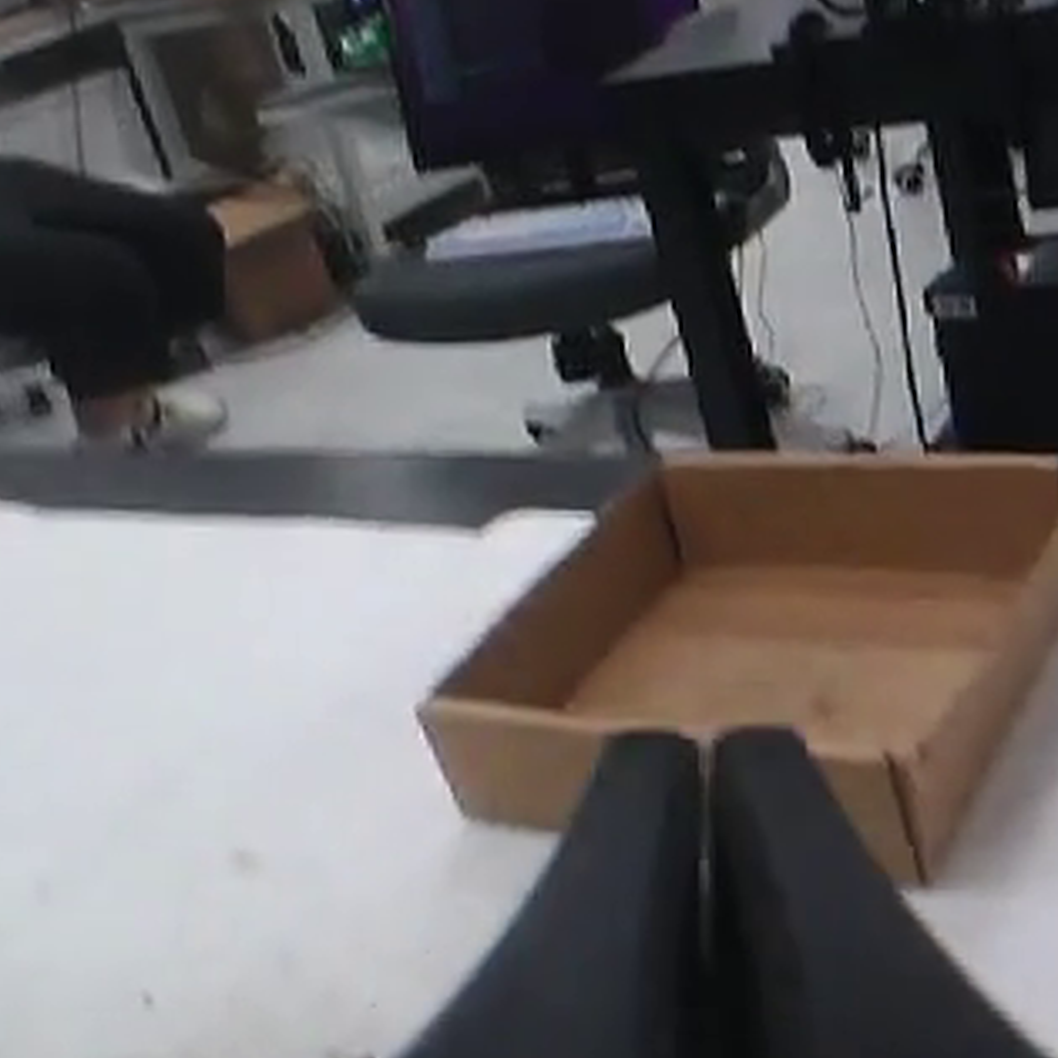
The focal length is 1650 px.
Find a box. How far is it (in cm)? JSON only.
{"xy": [874, 606], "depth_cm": 54.9}
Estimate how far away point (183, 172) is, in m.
3.819
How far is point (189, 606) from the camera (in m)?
0.680
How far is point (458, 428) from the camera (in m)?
2.814
